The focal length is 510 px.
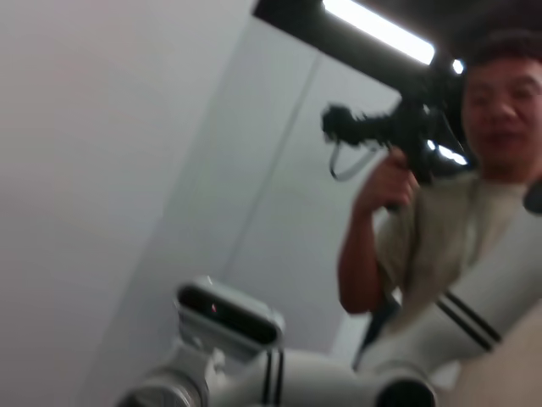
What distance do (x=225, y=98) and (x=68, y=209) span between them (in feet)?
2.45

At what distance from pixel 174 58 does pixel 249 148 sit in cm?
62.3

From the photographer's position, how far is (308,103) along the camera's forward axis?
146.8cm

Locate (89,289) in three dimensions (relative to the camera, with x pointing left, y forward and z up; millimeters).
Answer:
(261, 770, -124)

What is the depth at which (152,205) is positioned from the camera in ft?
2.63

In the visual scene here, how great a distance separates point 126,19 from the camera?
77.9 centimetres

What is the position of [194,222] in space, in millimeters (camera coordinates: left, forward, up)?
(190, 1380, -44)

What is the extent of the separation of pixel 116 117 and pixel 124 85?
0.05 meters

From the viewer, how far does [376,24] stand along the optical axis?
3043 millimetres

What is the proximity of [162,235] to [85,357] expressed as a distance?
23.69 inches

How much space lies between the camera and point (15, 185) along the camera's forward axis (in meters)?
0.72

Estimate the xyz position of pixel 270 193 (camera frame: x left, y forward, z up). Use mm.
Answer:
(-14, 1431, 34)

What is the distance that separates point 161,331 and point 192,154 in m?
0.47

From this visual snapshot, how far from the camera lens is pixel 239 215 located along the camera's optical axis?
1410 mm

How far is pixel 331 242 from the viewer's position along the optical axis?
149.3 centimetres

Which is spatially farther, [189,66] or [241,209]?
[241,209]

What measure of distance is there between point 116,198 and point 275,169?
0.71 m

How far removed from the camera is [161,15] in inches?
31.51

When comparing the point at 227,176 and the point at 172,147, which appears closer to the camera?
the point at 172,147

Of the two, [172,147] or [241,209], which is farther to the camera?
[241,209]

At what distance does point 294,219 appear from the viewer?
1452mm
